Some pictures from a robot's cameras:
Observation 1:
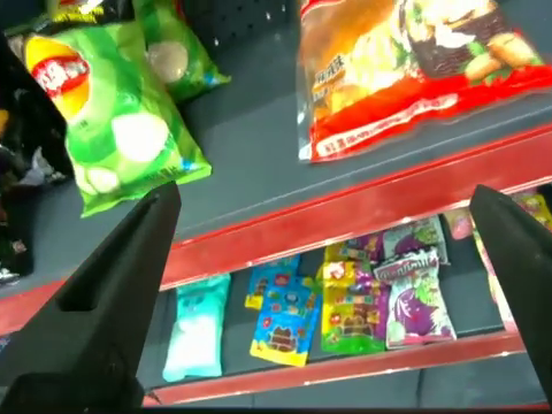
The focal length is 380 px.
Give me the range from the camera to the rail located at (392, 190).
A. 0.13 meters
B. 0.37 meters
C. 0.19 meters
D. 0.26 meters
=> D. 0.26 meters
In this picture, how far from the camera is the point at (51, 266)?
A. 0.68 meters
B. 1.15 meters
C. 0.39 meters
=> C. 0.39 meters
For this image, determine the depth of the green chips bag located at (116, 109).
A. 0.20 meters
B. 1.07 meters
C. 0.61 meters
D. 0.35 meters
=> D. 0.35 meters
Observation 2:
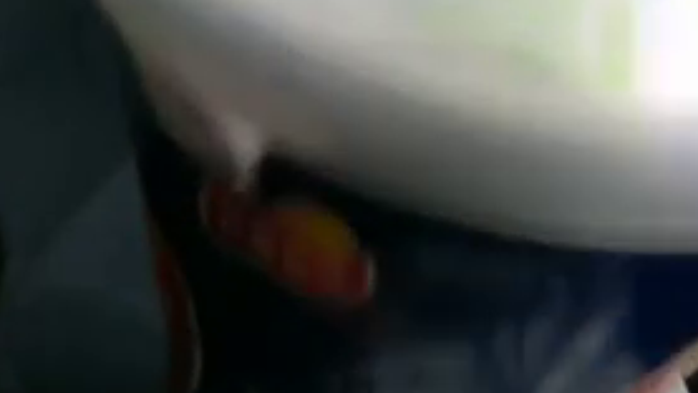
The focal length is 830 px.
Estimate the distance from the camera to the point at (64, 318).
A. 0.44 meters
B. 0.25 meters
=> B. 0.25 meters
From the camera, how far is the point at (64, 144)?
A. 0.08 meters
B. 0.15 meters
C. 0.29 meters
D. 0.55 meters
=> C. 0.29 meters
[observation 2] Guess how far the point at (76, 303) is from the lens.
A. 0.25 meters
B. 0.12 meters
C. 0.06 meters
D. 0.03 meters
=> A. 0.25 meters
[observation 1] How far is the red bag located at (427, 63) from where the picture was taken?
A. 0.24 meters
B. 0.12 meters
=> A. 0.24 meters
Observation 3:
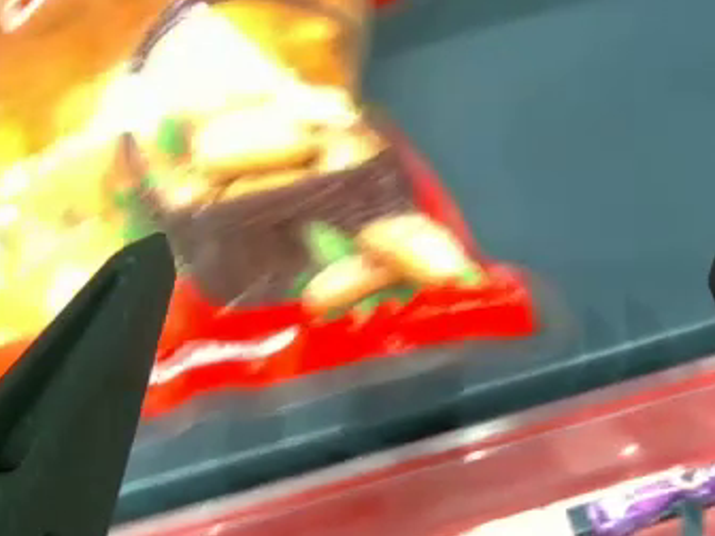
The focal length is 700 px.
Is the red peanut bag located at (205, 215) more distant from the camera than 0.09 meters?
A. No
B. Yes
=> B. Yes
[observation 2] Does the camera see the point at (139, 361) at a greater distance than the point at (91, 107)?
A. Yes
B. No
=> B. No
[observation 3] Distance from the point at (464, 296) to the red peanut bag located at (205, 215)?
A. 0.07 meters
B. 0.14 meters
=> A. 0.07 meters
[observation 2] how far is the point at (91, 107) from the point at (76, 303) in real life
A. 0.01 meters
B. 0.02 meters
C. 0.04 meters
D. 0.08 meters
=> D. 0.08 meters
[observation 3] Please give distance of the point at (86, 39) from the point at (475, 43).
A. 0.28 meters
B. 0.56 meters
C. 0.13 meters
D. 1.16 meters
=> C. 0.13 meters
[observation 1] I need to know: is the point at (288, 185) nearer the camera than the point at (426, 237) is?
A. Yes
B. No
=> A. Yes
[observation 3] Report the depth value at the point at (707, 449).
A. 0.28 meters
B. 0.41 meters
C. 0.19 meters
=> C. 0.19 meters
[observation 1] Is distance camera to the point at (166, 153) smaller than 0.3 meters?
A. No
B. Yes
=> A. No
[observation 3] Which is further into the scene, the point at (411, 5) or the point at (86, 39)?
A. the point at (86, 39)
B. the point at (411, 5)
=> B. the point at (411, 5)
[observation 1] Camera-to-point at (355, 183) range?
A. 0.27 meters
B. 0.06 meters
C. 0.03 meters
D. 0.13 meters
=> A. 0.27 meters
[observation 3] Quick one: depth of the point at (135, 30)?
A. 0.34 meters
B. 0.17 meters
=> B. 0.17 meters
